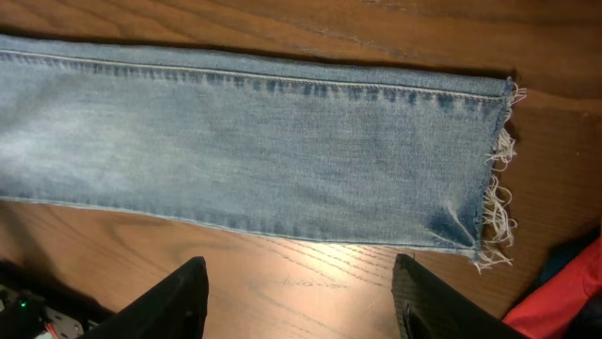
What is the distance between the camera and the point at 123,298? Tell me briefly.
It's about 0.411 m away.
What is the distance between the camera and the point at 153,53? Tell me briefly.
It's about 0.252 m away.
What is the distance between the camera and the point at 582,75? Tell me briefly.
It's about 0.170 m away.
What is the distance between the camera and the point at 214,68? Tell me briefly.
It's about 0.240 m away.
